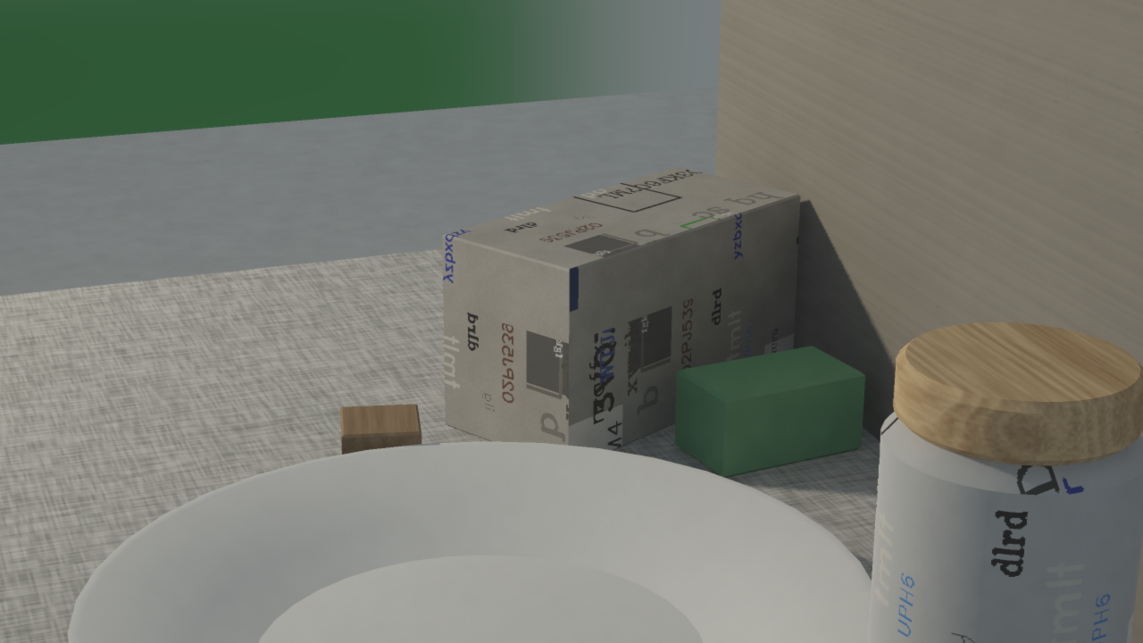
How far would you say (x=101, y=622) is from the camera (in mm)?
538

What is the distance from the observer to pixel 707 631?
569mm

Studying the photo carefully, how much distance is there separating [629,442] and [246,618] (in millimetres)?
189

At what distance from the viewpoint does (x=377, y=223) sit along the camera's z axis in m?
4.233

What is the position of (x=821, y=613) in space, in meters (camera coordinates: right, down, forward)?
(0.071, 0.083, 0.554)

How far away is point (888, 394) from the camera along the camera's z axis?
2.319 ft

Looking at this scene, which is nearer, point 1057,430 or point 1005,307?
point 1057,430

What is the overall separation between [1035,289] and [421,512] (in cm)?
20.6

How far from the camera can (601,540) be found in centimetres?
61.9

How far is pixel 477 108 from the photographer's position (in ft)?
17.352

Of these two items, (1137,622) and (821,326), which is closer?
(1137,622)

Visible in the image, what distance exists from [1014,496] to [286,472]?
28.1cm

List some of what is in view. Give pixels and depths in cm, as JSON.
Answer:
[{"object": "jar", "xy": [1009, 489], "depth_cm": 42.5}, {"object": "block", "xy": [769, 411], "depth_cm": 68.4}]

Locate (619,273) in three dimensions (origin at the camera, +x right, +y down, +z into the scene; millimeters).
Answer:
(17, -17, 687)

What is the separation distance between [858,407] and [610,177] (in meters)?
3.929

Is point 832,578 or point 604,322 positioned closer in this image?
point 832,578

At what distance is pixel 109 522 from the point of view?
64.8 cm

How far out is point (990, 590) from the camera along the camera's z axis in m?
0.433
